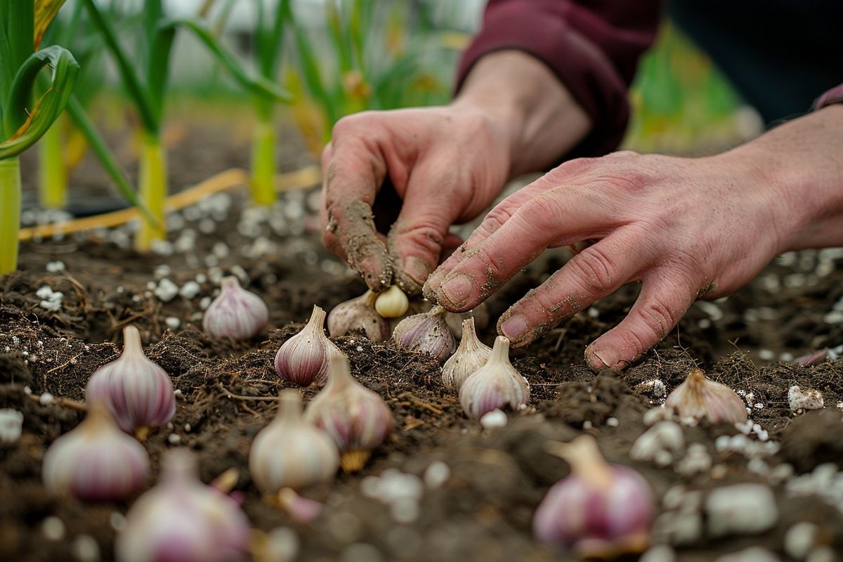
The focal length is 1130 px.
wondering how long the yellow plant stem at pixel [152, 191] is
[m] Leave out the unit.
0.083
Quick one: is the yellow plant stem at pixel [152, 191] under 0.03 m wide? Write 1 for yes and 0 for no.
1
distance from camera to the garlic clove at pixel [350, 415] (m)? Leave out the unit.
0.444
The garlic clove at pixel [350, 415] length (m)? Leave out the unit.
0.042
Give me the range from the camera to the yellow plant stem at pixel [152, 191]. [m] Leave out the unit.
0.817
